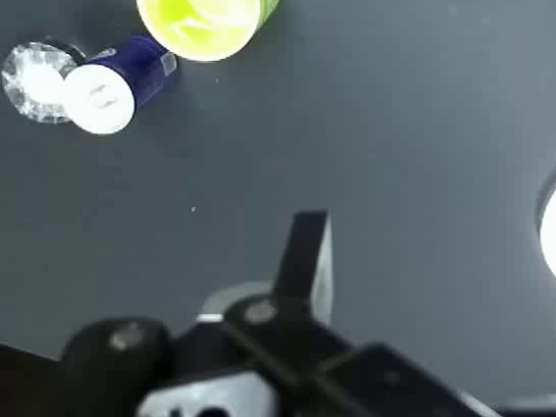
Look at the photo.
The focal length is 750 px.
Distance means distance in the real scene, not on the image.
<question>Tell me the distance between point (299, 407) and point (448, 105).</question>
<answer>The distance of point (299, 407) from point (448, 105) is about 548 millimeters.</answer>
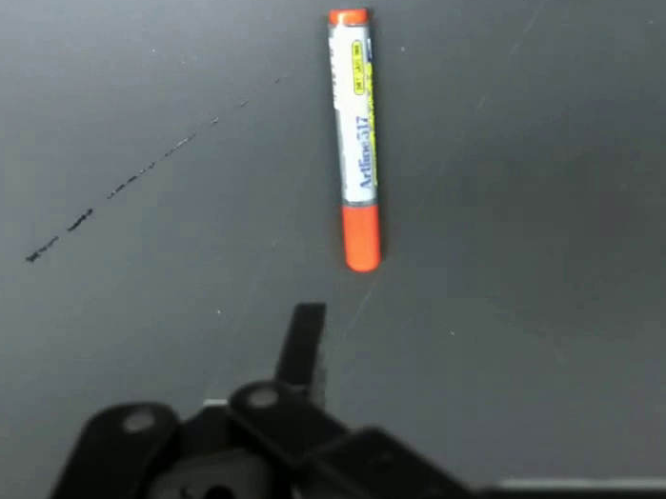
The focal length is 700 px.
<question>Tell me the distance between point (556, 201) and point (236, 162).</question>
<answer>The distance of point (556, 201) from point (236, 162) is about 167 millimeters.</answer>
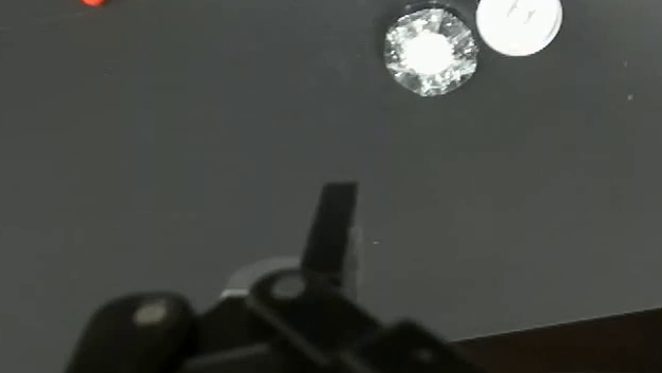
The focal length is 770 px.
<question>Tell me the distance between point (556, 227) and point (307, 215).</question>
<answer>The distance of point (556, 227) from point (307, 215) is about 221 millimeters.</answer>
